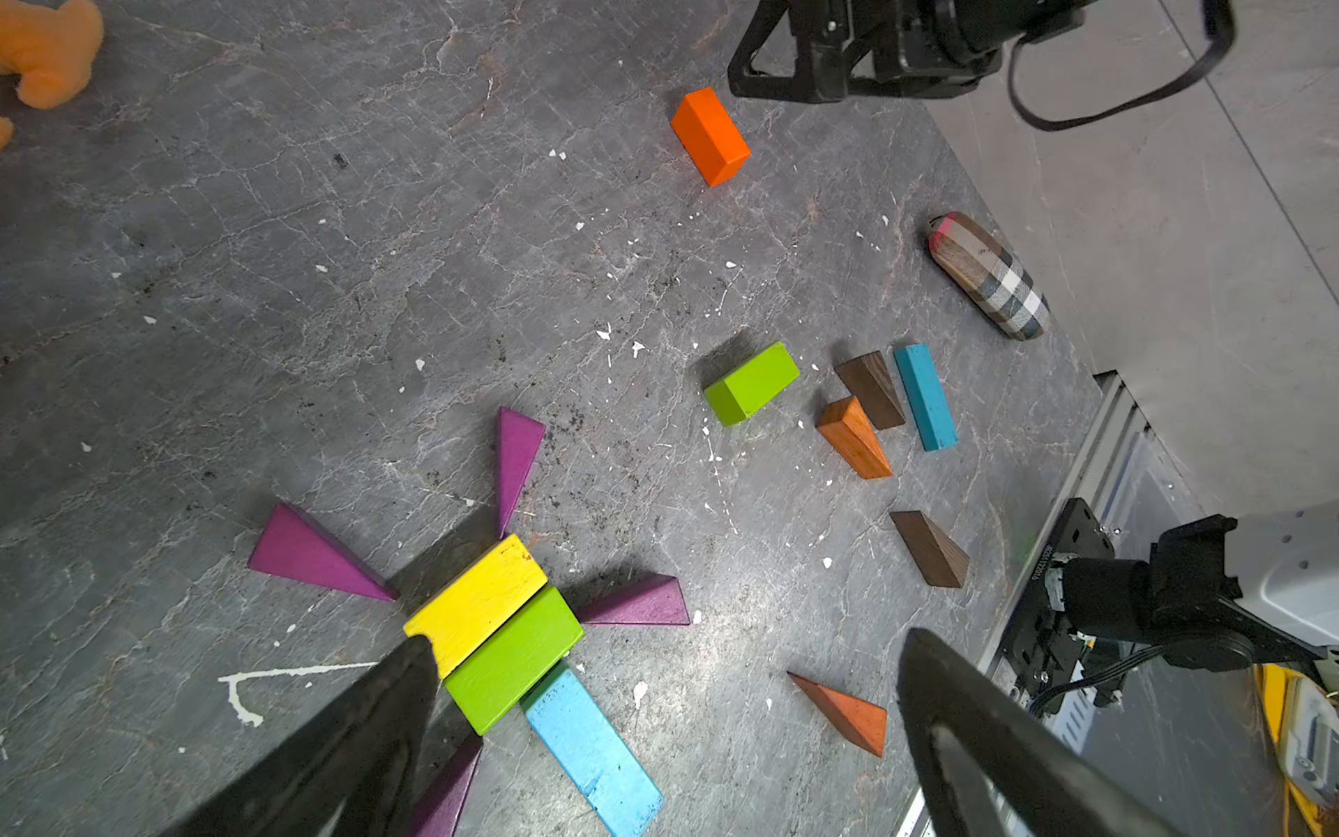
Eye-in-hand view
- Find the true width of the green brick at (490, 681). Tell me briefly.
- The real width of the green brick at (490, 681) is roughly 3.0 cm.
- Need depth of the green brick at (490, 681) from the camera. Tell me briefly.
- The depth of the green brick at (490, 681) is 21.5 cm.
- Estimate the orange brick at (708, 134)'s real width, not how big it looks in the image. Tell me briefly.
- The orange brick at (708, 134) is roughly 3.8 cm across.
